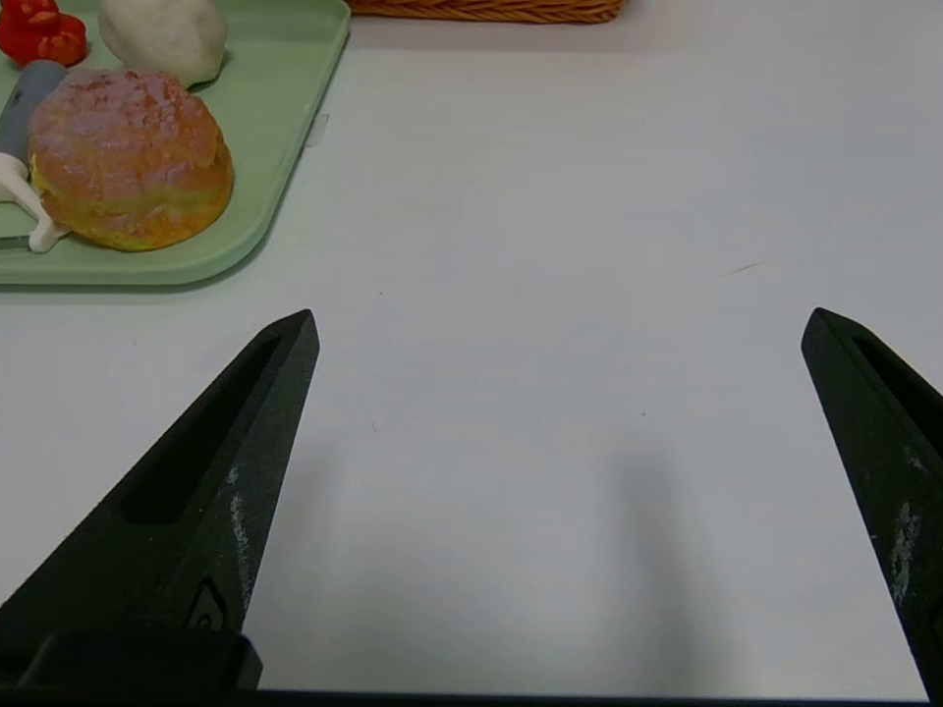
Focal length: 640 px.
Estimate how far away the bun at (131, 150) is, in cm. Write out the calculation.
True size: about 7.0 cm
Endpoints: (131, 71), (131, 250)
Apparent size = 250 - 71 = 179 px
Distance = focal length * true size / apparent size = 640 * 7.0 / 179 = 25.0 cm
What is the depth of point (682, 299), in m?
0.242
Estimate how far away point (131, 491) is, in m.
0.081
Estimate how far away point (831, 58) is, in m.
0.384
